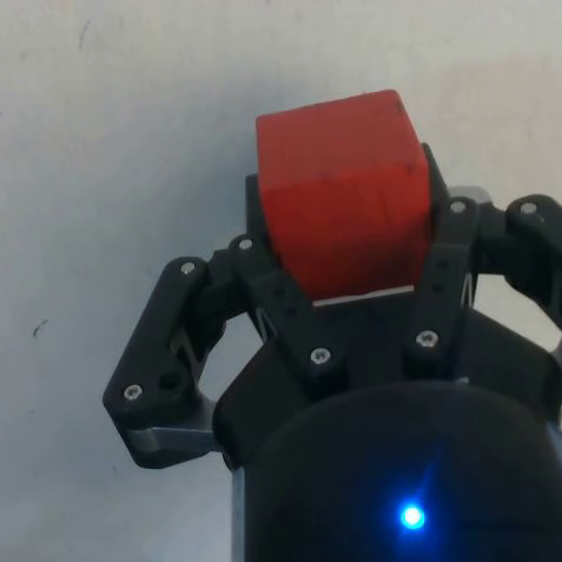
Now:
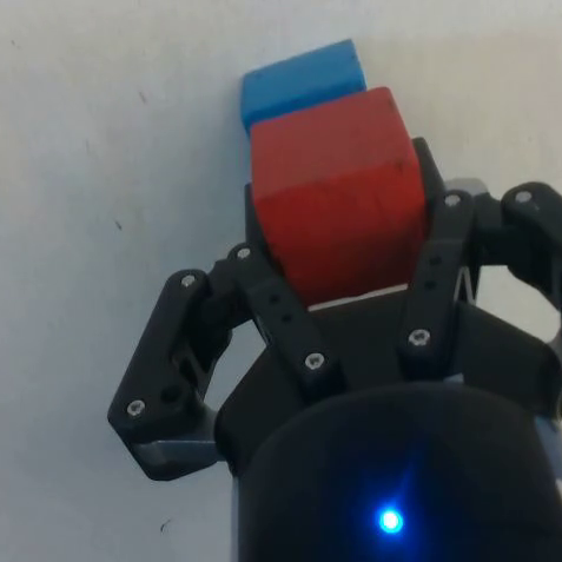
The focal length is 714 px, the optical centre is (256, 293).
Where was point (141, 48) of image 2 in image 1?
out of view
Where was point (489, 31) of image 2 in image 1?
out of view
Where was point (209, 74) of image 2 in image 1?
out of view
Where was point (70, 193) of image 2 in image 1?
out of view
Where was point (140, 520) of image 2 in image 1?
[8, 318]
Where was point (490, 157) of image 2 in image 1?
out of view
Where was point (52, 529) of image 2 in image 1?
out of view
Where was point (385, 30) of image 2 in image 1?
out of view
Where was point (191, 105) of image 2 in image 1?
out of view
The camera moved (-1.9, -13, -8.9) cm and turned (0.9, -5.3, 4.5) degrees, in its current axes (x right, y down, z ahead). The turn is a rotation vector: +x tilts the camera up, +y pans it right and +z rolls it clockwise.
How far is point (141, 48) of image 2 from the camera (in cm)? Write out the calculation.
Match in image 1: out of view, so can't triangulate
Depth by eye: about 31.6 cm
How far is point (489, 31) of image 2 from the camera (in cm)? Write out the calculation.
Match in image 1: out of view, so can't triangulate
Depth by eye: about 31.1 cm
